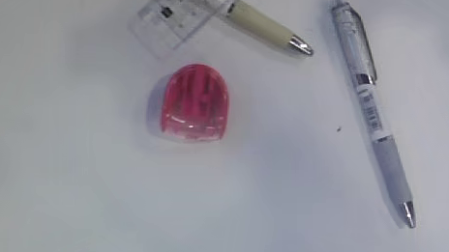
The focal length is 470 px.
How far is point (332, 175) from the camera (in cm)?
28.2
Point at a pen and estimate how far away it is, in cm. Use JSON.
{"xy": [349, 25], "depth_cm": 27.9}
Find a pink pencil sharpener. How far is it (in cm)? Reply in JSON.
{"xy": [194, 109], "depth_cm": 26.0}
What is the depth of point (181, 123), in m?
0.260
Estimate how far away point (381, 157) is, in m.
0.279
